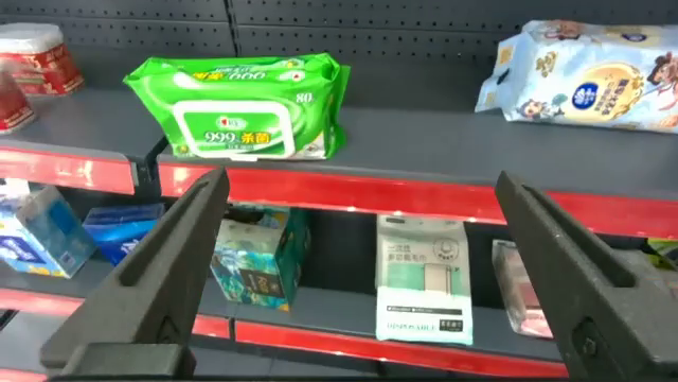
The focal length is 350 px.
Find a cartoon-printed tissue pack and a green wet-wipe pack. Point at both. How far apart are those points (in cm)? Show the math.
Cartoon-printed tissue pack: at (593, 73), depth ≈ 37.8 cm
Green wet-wipe pack: at (239, 106), depth ≈ 33.0 cm
Difference across the image ≈ 37.5 cm
Depth difference = 37.8 - 33.0 = 4.8 cm
Straight-line distance = √(difference across the image² + depth difference²) = √(37.5² + 4.8²) = 37.8 cm
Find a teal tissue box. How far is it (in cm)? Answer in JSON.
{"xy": [254, 260], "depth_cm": 57.6}
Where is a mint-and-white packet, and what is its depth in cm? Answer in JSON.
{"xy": [425, 278], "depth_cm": 63.9}
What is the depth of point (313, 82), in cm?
31.7
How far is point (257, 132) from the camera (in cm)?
34.8
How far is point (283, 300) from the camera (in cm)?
65.9
